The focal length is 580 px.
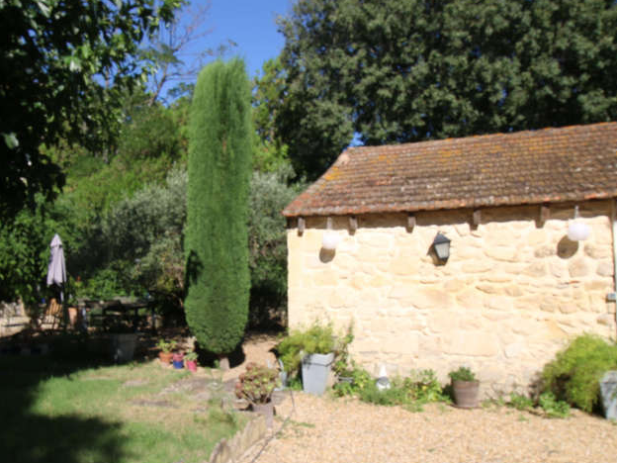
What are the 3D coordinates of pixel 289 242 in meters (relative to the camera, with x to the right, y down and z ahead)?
(-0.33, 0.17, 8.81)

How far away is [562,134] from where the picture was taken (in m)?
9.32

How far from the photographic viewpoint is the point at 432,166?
926cm

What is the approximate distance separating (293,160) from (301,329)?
973 cm

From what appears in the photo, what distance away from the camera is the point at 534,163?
8661 mm

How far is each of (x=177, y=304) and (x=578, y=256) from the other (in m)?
8.82

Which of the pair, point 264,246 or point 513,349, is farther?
point 264,246

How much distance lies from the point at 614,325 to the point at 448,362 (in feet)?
6.54

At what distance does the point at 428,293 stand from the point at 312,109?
30.1 ft

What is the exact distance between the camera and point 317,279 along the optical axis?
880cm

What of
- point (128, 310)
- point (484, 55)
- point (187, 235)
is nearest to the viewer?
point (187, 235)

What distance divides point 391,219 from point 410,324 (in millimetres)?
1511

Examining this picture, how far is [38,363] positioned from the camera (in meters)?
8.79

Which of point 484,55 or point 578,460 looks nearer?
point 578,460

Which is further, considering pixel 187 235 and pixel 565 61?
pixel 565 61

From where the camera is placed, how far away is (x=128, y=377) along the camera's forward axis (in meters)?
8.00

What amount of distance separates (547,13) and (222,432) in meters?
12.8

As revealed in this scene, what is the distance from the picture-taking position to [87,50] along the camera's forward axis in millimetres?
5638

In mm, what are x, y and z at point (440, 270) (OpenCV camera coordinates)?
(1755, 539, 8239)

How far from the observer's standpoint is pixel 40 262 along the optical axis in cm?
1209

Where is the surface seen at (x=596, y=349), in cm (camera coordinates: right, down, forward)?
(334, 140, 734)

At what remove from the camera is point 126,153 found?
17224 mm

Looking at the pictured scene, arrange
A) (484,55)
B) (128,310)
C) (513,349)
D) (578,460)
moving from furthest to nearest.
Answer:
(484,55) > (128,310) > (513,349) > (578,460)
